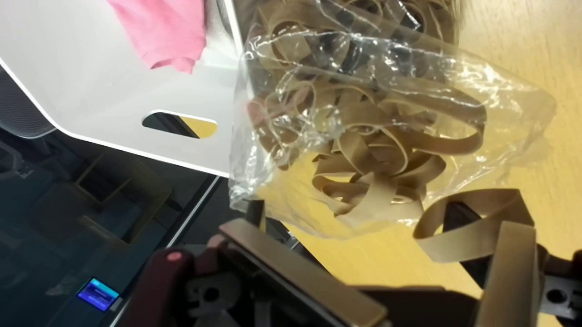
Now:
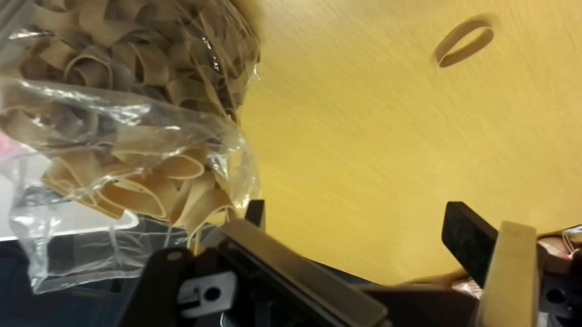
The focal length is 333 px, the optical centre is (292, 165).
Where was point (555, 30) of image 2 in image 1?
out of view
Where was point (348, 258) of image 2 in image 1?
hidden
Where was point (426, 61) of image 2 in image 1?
out of view
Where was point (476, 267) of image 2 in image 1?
on the gripper
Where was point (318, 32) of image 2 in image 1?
[515, 66]
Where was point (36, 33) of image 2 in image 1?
out of view
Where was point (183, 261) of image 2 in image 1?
on the gripper
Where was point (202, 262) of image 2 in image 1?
on the gripper
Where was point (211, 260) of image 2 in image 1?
on the gripper
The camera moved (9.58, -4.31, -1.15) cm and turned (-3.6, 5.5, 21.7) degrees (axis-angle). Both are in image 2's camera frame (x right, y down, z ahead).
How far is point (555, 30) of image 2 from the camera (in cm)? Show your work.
Match in image 1: out of view, so can't triangulate
Estimated depth ≈ 30.4 cm
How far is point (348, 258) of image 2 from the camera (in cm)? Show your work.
Match in image 1: hidden, so can't triangulate
Estimated depth ≈ 84.0 cm
